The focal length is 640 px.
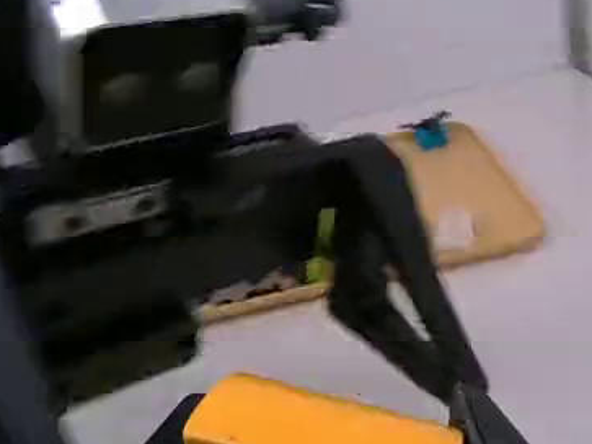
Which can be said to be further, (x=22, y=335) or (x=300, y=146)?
(x=300, y=146)

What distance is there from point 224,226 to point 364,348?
11.86 inches

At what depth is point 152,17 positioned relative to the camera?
12.5 centimetres

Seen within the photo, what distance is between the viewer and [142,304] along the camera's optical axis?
0.195 meters

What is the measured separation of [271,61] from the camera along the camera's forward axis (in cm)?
81.6

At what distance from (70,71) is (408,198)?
105 mm

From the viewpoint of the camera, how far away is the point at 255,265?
0.675 feet

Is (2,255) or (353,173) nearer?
(2,255)

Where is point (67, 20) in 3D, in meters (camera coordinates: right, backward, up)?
(-0.042, -0.119, 0.037)

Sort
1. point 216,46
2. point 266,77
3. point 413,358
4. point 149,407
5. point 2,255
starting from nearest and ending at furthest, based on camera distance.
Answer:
point 216,46 → point 2,255 → point 413,358 → point 149,407 → point 266,77

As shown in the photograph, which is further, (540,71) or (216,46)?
(540,71)

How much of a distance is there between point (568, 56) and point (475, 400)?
2.834 feet

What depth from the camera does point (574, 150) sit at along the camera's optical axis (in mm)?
636

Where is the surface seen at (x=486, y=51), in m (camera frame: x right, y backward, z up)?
(0.254, -0.827, 0.227)

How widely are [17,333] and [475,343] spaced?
1.170ft

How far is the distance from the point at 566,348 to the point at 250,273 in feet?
0.960

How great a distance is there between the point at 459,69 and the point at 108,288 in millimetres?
741

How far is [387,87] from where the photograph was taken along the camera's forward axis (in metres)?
0.844

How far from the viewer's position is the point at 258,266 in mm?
207

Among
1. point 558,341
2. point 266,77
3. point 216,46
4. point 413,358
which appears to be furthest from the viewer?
point 266,77

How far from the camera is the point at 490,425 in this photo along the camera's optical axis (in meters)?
0.078

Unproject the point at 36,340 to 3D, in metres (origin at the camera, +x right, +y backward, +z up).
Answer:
(-0.071, -0.182, -0.032)

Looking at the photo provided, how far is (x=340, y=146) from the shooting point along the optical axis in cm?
19.8
